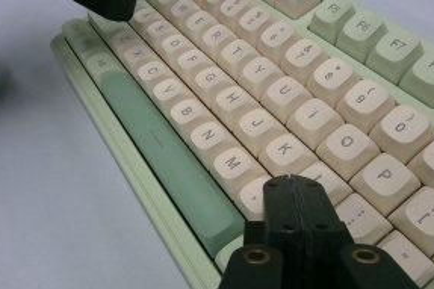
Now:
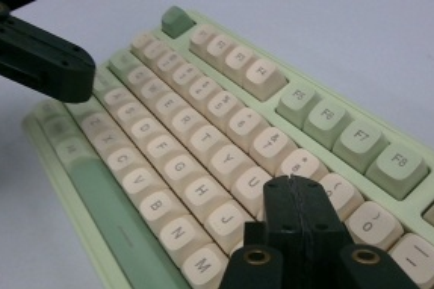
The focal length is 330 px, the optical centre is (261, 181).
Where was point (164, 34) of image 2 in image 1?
out of view
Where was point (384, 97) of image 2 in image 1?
[419, 27]
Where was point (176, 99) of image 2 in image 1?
[206, 17]
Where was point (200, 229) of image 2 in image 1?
[229, 133]
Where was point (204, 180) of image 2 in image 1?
[235, 89]
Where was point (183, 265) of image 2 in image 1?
[214, 162]
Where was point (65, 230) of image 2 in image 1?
[94, 145]
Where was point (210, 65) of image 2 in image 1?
out of view
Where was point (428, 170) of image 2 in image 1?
out of view
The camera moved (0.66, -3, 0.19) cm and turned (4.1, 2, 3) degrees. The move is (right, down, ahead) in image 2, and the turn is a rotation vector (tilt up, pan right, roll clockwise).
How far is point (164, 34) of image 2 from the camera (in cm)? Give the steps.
Same point in image 1: out of view, so can't triangulate
Depth by eye ≈ 23.1 cm
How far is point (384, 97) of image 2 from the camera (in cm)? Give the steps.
Same point in image 1: (419, 27)
Lens distortion: small
Corrected for the turn = (419, 27) rotated by (-4.1, -2, -3) degrees = (393, 50)
Shift in y = 50 - 97 = -47 px
Pixels from centre = 50 - 181 = -131 px
Depth = (focal length · move down - pixels from centre · move ahead) / shift = (330 · (-3) - (-131) · 0.19) / (-47) = (-990 - (-24.89)) / (-47) = -965.11 / (-47) = 20.5 cm
